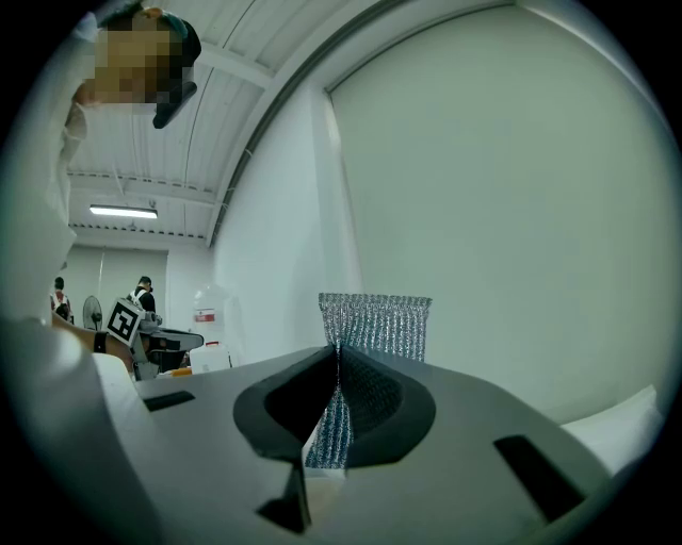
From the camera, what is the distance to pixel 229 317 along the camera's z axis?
115.4cm

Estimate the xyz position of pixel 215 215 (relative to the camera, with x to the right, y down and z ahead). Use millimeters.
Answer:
(-2048, -884, 2178)

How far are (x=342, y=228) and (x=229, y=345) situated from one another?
1334 mm

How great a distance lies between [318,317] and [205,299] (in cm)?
117.4

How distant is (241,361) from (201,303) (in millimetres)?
558

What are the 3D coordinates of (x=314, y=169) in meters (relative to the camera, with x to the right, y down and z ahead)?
(-0.094, -0.361, 0.524)

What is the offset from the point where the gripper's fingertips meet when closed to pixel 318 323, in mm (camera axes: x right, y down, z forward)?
(-62, 109, 362)

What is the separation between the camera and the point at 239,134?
3.979 ft

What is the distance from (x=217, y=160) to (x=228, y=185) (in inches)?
13.99

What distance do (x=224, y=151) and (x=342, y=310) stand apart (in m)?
2.28

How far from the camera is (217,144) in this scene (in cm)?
123.6

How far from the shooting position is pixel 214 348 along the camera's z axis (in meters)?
0.99

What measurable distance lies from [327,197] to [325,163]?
17.0 cm

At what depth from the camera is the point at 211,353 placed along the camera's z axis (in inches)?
37.30

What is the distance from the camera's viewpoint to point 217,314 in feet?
3.57

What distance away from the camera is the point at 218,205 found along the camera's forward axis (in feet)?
6.55

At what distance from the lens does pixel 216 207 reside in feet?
6.57

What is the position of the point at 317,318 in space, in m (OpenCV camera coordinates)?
(-0.072, 0.149, 0.471)

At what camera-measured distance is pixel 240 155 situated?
1326 millimetres
